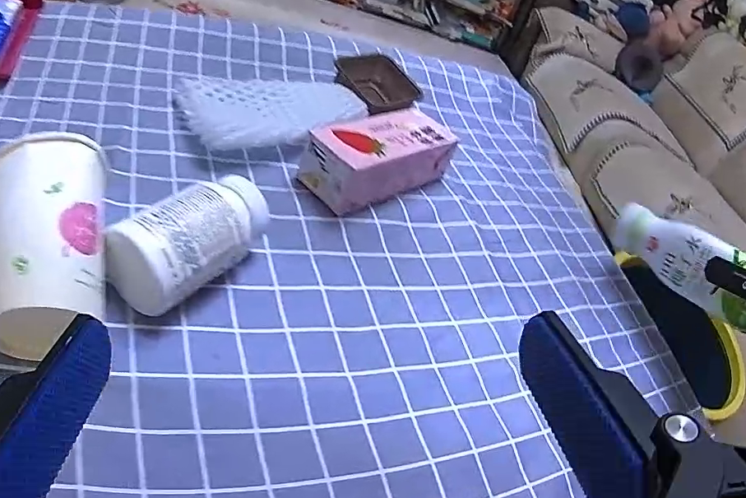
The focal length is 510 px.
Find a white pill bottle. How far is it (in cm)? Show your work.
Position in the image: (187, 245)
Edge pixels: (165, 198), (207, 282)
Span in the image = √((207 − 165)² + (282 − 198)²) = 94 px
Physical span ≈ 4.5 cm
Distance = focal length × physical span ÷ span in the image = 510 × 4.5 ÷ 94 = 24.4 cm
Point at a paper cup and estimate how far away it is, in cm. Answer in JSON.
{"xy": [43, 241], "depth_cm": 18.3}
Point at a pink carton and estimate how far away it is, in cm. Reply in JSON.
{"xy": [376, 159], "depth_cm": 32.6}
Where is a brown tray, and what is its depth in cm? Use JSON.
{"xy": [380, 81], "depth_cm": 44.6}
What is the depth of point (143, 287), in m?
0.220
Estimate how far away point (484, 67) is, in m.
2.324
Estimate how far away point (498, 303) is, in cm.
31.2
